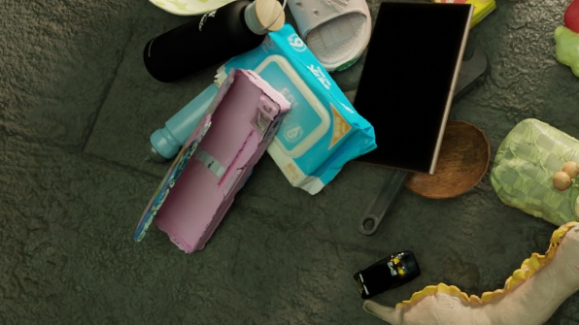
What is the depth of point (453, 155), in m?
1.054
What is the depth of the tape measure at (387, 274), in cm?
103.3
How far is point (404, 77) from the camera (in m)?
1.077
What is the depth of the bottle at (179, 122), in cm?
112.0
